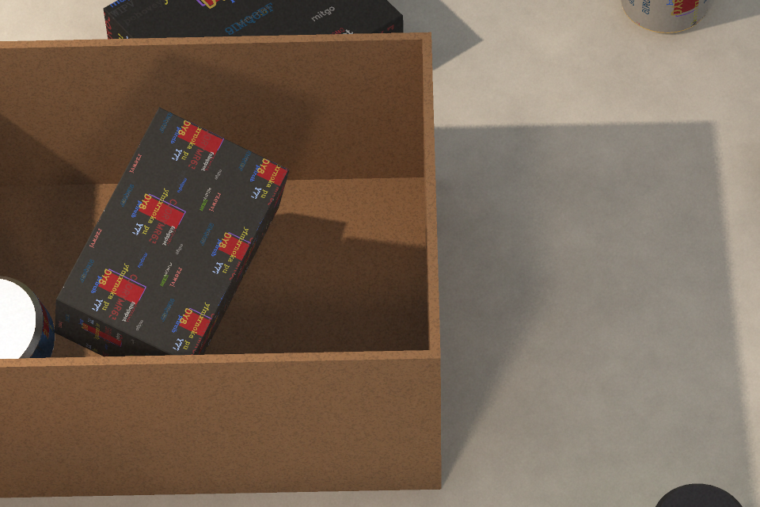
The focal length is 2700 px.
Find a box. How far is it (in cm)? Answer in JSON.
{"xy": [170, 244], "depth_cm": 190.4}
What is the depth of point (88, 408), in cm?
190.7
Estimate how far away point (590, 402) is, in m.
2.04
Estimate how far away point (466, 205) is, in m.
2.16
